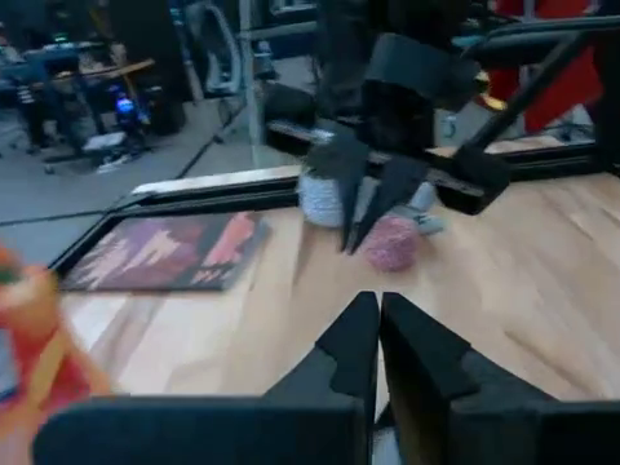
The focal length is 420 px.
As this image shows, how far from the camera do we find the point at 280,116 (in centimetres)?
31.3

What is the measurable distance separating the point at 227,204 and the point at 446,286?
384mm

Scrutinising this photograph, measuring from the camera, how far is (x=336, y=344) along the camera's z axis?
73mm

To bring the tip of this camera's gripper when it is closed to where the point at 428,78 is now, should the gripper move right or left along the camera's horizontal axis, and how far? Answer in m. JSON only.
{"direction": "right", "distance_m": 0.059}

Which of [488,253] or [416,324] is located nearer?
[416,324]

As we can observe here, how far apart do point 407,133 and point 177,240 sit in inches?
15.31

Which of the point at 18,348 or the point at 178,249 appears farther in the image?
the point at 178,249

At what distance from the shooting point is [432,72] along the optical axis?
0.267 meters

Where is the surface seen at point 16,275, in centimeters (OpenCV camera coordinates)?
(-15.7, 2.3, 23.5)

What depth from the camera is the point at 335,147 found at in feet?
0.990

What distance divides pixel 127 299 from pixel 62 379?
0.797ft

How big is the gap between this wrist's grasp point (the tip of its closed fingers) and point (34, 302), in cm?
20.7

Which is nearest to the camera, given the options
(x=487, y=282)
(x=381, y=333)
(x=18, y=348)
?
(x=381, y=333)

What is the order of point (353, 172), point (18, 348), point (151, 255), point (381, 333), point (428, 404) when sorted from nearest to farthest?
point (428, 404) < point (381, 333) < point (18, 348) < point (353, 172) < point (151, 255)

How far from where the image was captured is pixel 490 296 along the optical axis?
40.2 cm

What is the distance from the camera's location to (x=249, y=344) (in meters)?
0.382

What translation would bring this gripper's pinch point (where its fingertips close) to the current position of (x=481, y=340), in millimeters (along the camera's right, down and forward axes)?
(130, 73, 241)

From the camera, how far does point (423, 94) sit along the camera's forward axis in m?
0.274

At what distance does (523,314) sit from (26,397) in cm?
37.7

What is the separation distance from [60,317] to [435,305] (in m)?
0.307

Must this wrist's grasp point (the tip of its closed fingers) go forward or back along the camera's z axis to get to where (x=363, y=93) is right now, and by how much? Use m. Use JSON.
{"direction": "forward", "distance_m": 0.192}

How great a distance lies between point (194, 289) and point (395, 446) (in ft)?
0.943

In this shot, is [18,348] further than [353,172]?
No

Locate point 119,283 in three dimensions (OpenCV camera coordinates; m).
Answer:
(-0.223, 0.060, 0.508)

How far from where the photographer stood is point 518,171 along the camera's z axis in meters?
0.613

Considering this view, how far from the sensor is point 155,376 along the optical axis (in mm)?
367

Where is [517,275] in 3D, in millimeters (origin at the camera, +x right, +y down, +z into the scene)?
(217, 45, 422)
